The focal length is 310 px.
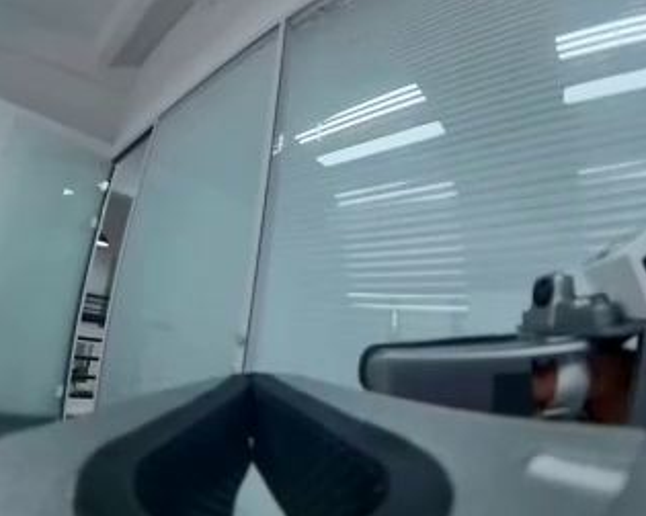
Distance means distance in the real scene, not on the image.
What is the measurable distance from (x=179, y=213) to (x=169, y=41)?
73.22 inches

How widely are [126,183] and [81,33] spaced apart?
1562mm

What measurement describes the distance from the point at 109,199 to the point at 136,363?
1884 millimetres

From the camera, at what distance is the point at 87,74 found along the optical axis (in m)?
1.970

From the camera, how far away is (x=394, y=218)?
2.258ft

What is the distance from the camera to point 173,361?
0.983m

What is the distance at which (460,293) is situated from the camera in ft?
1.931

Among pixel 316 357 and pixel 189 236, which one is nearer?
pixel 316 357

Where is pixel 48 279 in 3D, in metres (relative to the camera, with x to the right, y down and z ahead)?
(-1.954, 0.214, 1.684)

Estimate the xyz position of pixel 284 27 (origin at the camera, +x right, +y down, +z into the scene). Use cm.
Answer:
(-10.7, -89.2, 101.2)

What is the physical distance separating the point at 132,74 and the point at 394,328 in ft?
10.703

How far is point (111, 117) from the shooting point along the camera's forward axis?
2.193 meters

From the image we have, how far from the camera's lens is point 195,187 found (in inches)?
45.02

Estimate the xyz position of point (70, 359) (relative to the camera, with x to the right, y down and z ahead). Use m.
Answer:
(-1.876, 0.860, 1.842)

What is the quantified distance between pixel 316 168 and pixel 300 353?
18.88 inches

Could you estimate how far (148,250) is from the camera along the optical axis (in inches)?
50.26

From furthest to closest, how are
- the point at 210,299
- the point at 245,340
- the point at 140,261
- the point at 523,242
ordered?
1. the point at 140,261
2. the point at 210,299
3. the point at 245,340
4. the point at 523,242

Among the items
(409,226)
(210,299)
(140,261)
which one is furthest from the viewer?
(140,261)

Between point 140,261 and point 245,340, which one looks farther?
point 140,261

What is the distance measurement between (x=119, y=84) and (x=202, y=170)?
7.270ft

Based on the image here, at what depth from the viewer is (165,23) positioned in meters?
1.910

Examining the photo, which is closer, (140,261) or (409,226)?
(409,226)

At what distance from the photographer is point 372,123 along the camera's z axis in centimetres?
76.1
